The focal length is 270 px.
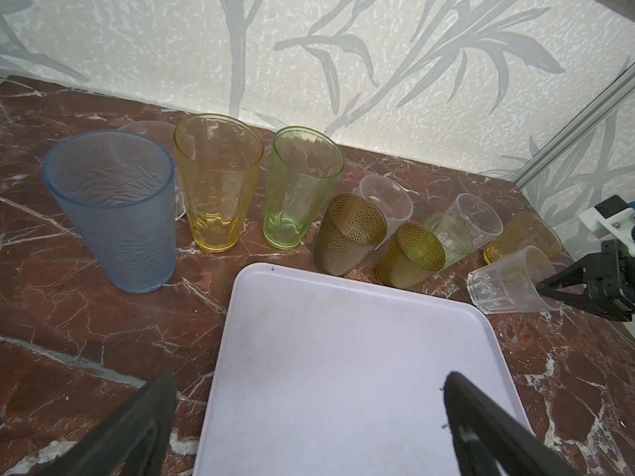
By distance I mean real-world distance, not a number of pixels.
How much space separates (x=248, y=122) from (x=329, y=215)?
0.360 meters

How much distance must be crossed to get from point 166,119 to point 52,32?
0.189 meters

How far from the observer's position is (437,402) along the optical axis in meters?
0.326

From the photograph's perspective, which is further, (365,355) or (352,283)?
(352,283)

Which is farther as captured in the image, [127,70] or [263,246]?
[127,70]

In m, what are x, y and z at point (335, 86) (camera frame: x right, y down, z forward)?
(0.035, -0.284, 0.535)

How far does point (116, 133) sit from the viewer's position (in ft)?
0.720

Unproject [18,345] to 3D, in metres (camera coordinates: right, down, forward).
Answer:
(-0.265, 0.089, 0.230)

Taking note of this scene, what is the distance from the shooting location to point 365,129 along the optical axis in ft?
2.023

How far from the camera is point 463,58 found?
53.7 centimetres

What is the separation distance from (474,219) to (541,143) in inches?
18.57

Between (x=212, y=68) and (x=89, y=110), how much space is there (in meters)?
0.205

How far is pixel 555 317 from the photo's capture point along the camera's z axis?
497 millimetres

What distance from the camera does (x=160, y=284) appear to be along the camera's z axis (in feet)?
0.963

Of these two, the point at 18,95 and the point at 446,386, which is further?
the point at 18,95

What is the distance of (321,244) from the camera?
0.344 metres

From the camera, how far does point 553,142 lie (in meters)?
0.721
